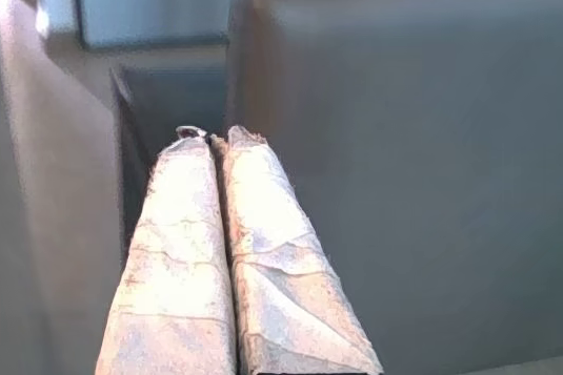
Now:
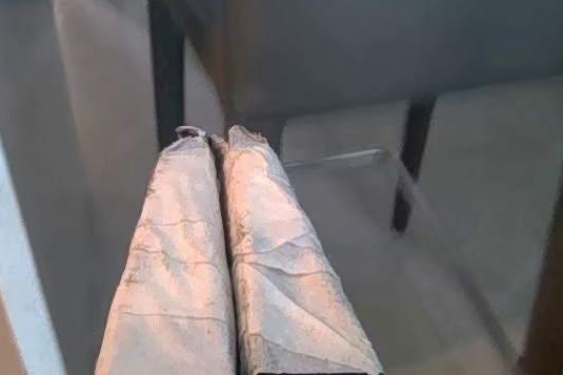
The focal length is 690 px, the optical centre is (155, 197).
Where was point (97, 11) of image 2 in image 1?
[61, 79]
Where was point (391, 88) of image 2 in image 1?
[427, 373]
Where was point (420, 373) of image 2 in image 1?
out of view
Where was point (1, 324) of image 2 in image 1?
out of view
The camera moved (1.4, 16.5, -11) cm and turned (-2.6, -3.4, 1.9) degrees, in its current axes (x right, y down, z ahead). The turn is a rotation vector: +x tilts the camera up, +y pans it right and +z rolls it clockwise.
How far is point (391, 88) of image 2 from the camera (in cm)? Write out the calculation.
Match in image 1: (427, 373)
Lens distortion: small
Without the rotation = (427, 373) rotated by (2.6, 3.4, -1.9) degrees = (478, 334)
Disparity in y = 334 - 88 = 246 px
Pixels from centre = 334 - 197 = 137 px
Depth = (focal length * move down - pixels from centre * move ahead) / disparity = (690 * 16.5 - 137 * (-11)) / 246 = (11385 - (-1507)) / 246 = 12892 / 246 = 52.4 cm
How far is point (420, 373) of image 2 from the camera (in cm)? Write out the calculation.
Match in image 1: out of view, so can't triangulate
Depth by eye ~ 97.9 cm
